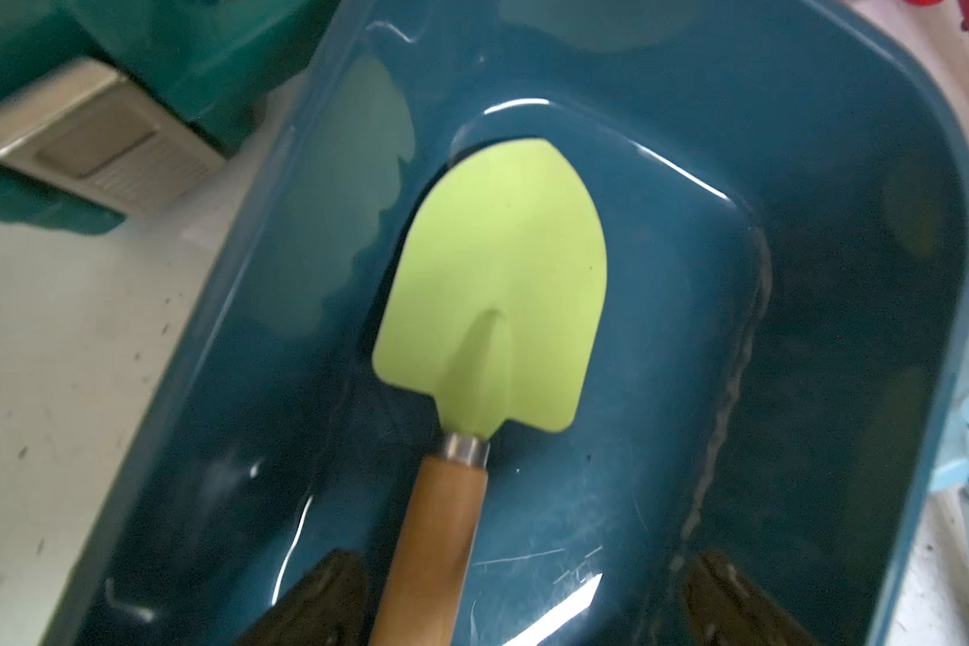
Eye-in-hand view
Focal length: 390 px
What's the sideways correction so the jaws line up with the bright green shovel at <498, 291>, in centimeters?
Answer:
Looks like 1.0 centimeters to the left.
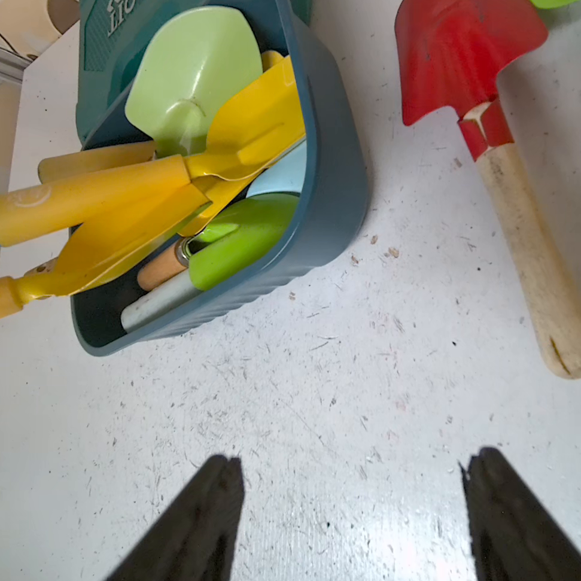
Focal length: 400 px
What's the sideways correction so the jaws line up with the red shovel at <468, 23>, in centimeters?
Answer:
Looks like 5.5 centimeters to the right.
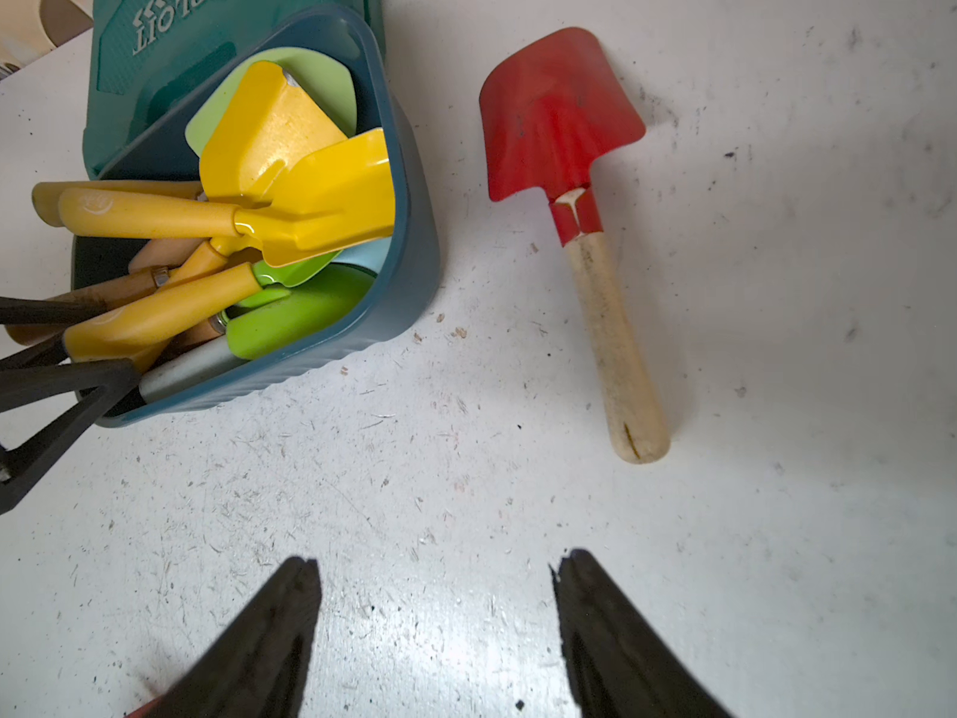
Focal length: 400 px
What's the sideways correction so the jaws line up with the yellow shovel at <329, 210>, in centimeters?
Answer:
Looks like 5.6 centimeters to the left.
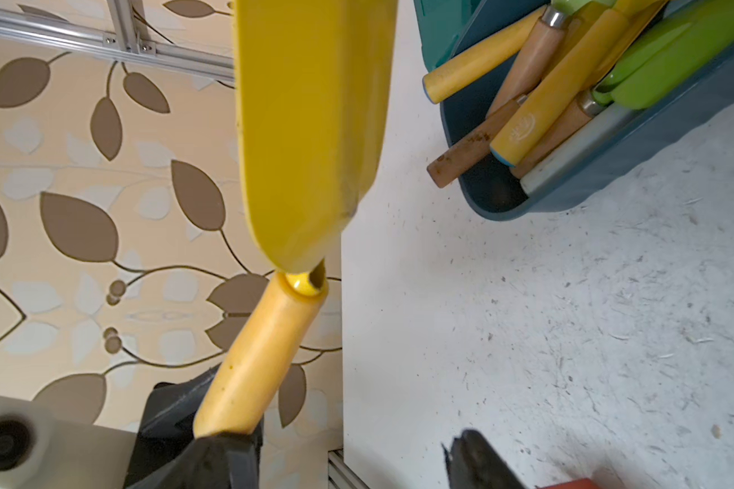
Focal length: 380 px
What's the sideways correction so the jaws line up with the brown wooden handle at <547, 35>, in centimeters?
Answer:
Looks like 14.5 centimeters to the right.
